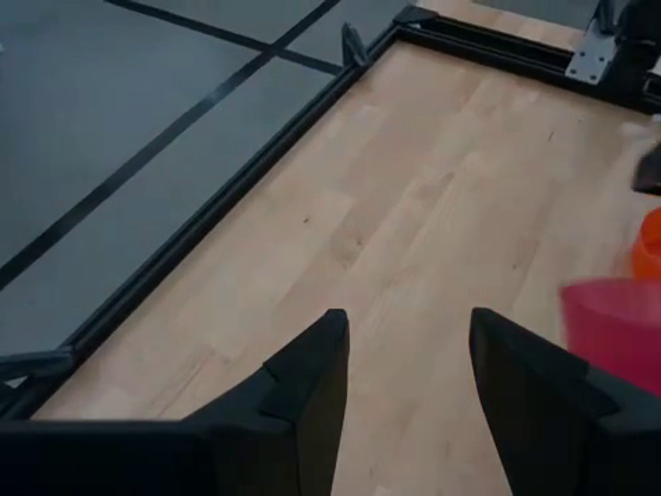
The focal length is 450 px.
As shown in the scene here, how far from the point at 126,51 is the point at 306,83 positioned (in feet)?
3.091

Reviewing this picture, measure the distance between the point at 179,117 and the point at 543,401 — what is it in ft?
6.781

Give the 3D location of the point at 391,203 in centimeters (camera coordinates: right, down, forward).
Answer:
(7.8, -5.6, 55.6)

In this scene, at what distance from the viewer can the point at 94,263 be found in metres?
1.503

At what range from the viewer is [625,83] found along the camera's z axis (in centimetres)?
61.6

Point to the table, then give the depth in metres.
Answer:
(452, 178), 0.575 metres

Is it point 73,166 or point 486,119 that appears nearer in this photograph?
point 486,119

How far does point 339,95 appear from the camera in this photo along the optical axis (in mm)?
684

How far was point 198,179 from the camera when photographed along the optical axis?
1710 mm

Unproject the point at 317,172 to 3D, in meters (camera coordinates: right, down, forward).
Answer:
(-0.016, -0.099, 0.595)

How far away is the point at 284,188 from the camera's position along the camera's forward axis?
0.583 meters

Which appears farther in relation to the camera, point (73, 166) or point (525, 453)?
point (73, 166)

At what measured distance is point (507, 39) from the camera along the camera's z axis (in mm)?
733

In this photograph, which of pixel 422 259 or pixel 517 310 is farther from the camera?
pixel 422 259

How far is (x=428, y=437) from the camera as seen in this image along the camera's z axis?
0.391 metres

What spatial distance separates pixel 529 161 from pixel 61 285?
1428 millimetres

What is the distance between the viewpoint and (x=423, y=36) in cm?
75.4

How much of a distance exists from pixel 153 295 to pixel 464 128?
0.464 metres
